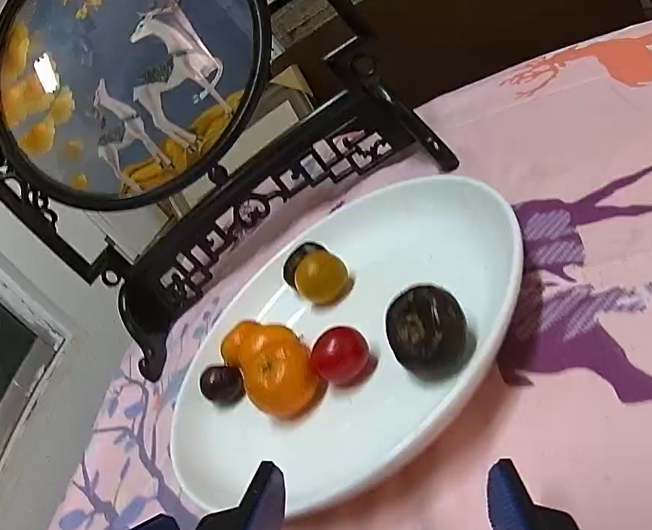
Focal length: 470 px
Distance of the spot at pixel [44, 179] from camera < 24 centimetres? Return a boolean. false
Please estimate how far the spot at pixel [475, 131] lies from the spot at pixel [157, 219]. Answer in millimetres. 1350 millimetres
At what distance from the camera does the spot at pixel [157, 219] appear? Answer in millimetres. 1546 millimetres
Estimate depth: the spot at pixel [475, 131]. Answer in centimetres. 40.5 centimetres
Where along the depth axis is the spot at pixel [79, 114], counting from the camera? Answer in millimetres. 408 millimetres
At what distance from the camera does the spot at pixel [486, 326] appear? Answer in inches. 8.3 inches
